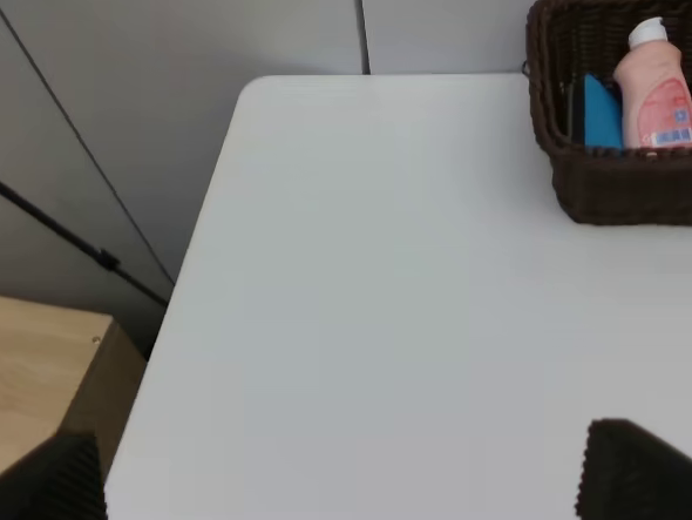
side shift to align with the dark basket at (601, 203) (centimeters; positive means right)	19.8
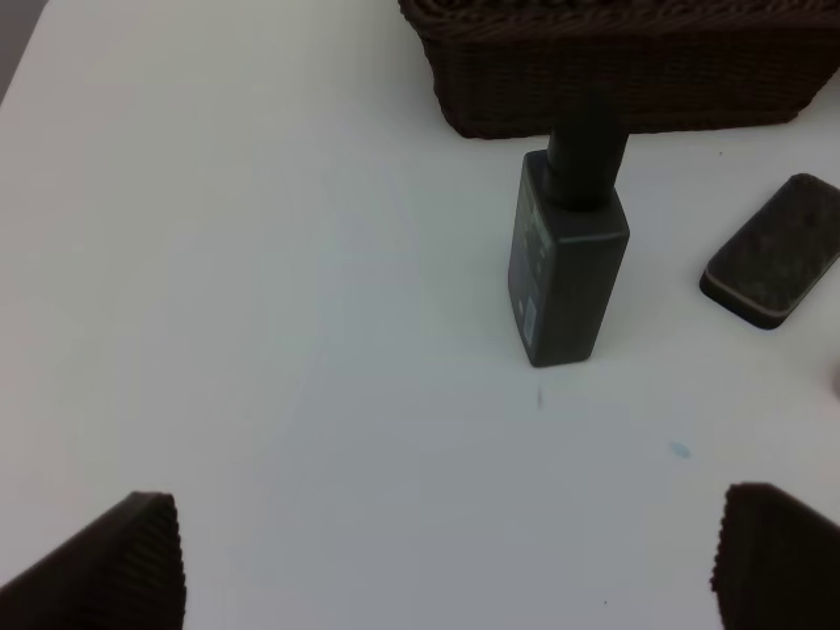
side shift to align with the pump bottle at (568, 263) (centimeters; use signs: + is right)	5.9
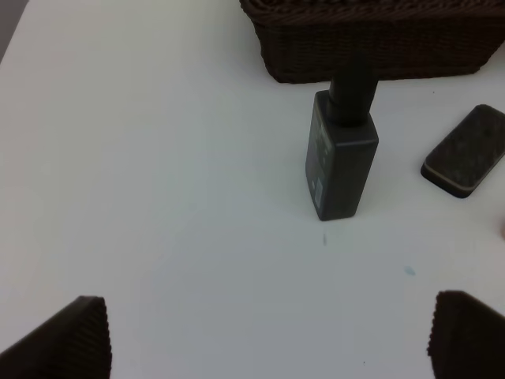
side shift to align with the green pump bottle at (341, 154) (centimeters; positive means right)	5.8
